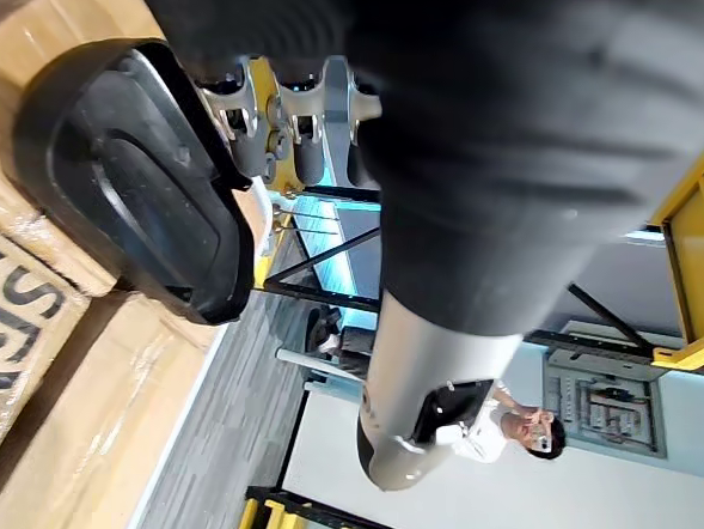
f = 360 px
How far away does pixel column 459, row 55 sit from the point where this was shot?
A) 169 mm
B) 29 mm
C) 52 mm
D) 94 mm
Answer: C)
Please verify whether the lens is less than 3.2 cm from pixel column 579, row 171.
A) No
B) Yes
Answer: A)
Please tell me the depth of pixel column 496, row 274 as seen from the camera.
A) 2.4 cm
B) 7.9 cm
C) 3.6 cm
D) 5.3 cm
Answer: B)
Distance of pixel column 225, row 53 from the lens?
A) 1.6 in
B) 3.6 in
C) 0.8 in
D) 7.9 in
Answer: B)
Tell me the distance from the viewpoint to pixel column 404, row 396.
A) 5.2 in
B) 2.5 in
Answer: A)
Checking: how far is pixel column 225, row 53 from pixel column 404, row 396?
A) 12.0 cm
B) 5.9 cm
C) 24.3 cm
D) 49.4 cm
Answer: A)
